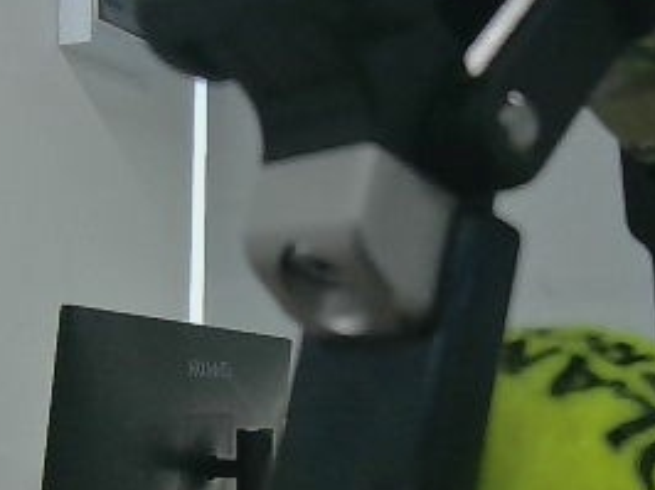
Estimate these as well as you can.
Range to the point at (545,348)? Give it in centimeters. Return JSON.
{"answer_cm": 14.7}
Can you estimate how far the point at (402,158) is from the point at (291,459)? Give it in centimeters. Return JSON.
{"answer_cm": 4.0}
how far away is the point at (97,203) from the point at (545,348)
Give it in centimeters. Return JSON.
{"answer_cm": 273.4}
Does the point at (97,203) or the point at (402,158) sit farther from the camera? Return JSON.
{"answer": "point at (97,203)"}
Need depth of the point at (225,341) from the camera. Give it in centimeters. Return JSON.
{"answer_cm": 133.4}
